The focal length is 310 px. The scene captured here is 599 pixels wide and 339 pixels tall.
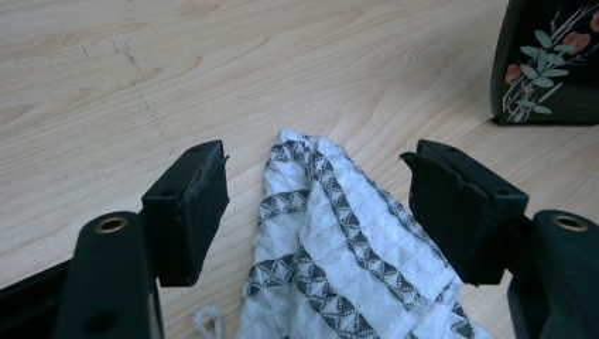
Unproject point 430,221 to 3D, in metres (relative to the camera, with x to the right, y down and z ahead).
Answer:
(0.042, 0.017, 0.098)

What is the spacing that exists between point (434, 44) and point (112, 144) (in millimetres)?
294

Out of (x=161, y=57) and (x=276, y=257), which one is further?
(x=161, y=57)

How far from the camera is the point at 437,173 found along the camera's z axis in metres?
0.091

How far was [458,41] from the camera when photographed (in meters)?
0.309

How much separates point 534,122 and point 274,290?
0.824 ft

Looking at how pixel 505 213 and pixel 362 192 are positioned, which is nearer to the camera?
pixel 505 213

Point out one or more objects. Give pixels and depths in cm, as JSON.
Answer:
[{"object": "cloth", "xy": [339, 247], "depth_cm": 14.8}, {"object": "tray", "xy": [551, 64], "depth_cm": 20.5}]

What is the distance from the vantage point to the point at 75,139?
0.186 m

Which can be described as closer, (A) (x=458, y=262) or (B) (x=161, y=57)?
(A) (x=458, y=262)

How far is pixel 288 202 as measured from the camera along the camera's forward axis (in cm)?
17.0

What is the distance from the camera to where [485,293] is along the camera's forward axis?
170 mm

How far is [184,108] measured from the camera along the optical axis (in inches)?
8.33

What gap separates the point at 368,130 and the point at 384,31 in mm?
134

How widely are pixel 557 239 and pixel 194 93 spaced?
0.703 feet

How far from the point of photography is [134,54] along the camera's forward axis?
0.764ft

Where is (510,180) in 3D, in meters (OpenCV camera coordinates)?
(0.153, 0.008, 0.219)

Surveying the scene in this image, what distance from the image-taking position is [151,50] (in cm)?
23.8
